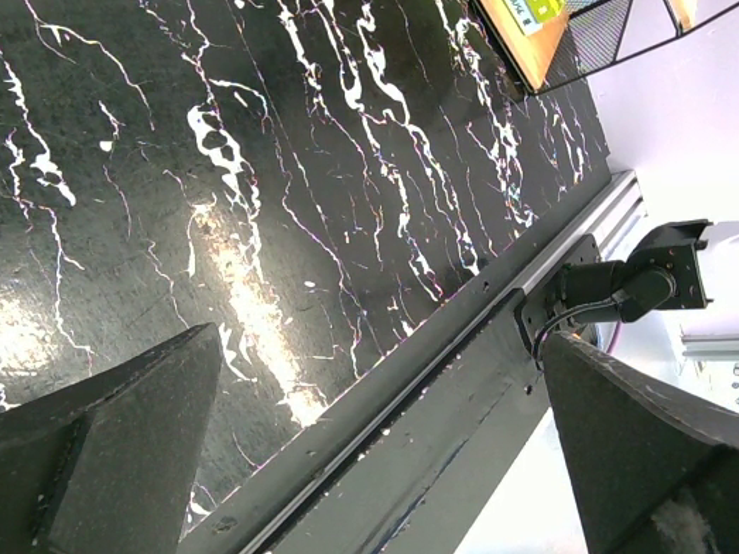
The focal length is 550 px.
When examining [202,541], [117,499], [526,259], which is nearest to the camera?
[117,499]

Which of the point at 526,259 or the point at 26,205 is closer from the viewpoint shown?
the point at 26,205

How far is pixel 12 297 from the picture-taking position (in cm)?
25.0

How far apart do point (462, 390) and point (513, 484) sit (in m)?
0.11

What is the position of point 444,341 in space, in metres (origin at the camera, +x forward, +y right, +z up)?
(0.459, 0.063, -0.054)

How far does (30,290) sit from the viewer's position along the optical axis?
0.836 feet

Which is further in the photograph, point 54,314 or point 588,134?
point 588,134

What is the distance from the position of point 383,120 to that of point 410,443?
247 mm

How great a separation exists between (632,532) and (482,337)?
1.285ft

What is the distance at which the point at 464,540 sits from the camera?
0.43 metres

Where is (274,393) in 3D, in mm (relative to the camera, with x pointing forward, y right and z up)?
(336, -57, -70)

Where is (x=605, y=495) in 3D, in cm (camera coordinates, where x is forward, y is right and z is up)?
(10.7, 4.7, -4.3)

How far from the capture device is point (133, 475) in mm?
99

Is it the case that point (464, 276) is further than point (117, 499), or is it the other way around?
point (464, 276)

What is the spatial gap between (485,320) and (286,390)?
22.4 centimetres

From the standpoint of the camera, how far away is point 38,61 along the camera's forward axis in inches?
10.56

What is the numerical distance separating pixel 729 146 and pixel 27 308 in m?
0.79

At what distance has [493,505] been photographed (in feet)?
1.51

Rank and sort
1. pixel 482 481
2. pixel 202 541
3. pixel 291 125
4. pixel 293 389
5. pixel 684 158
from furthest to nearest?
pixel 684 158 → pixel 482 481 → pixel 291 125 → pixel 293 389 → pixel 202 541

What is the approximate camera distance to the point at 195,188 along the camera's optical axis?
0.32m

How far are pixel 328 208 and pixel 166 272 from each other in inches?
4.89

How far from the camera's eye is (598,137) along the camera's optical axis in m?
0.71

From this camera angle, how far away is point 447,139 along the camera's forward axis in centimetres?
48.5
